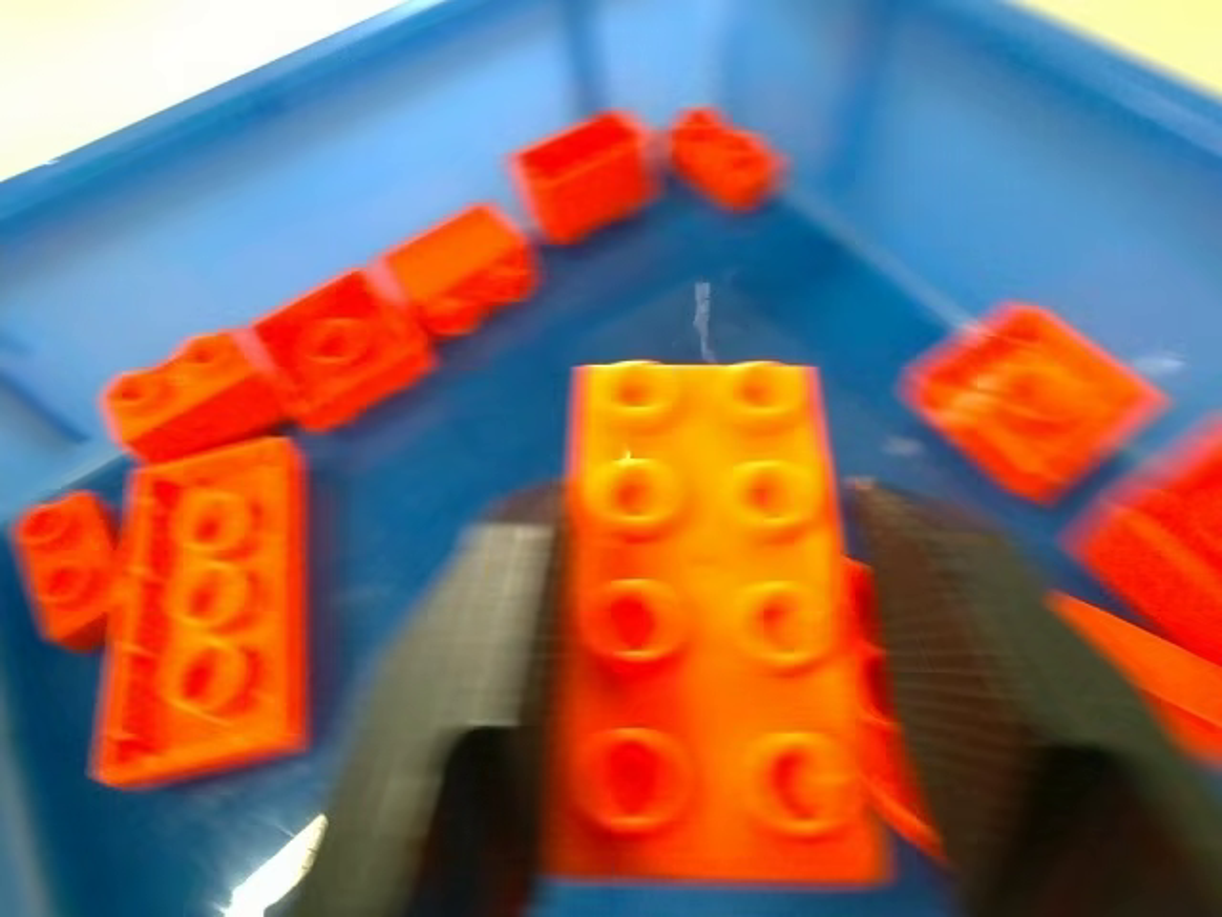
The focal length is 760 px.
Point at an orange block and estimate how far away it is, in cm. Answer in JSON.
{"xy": [705, 612], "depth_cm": 9.1}
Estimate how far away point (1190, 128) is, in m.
0.119
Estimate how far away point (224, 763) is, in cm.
13.1
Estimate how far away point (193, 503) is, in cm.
15.1
